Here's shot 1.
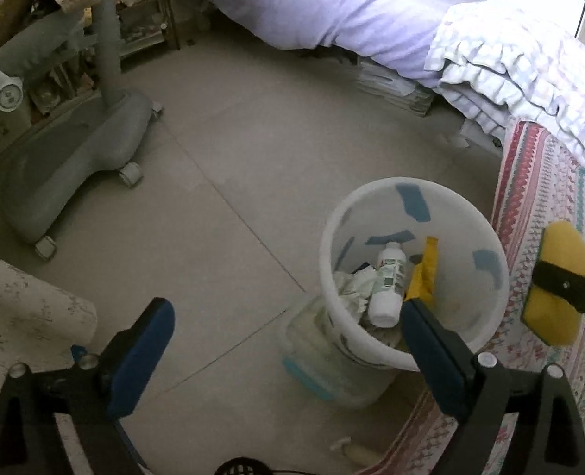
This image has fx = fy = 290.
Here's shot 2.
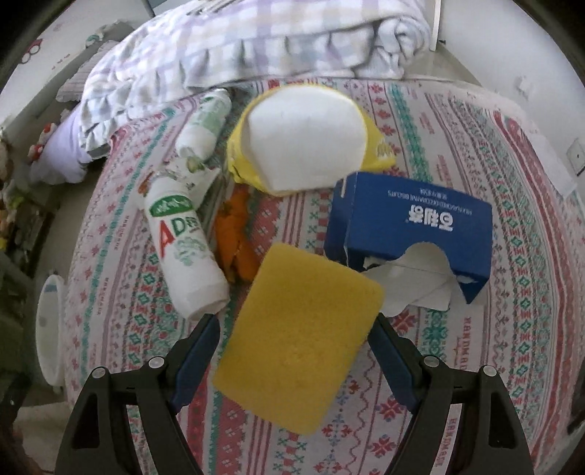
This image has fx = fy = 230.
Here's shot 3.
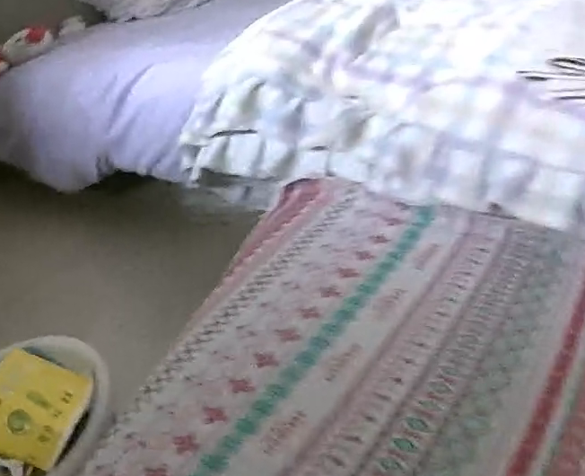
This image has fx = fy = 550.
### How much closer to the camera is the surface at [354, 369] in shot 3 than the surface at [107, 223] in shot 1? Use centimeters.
23.7

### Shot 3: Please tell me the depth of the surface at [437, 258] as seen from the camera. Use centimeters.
45.7

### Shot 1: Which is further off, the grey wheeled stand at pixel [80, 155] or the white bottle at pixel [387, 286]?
grey wheeled stand

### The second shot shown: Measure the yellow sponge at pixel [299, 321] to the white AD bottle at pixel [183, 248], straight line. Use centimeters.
7.9

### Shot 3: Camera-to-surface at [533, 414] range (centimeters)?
31.1

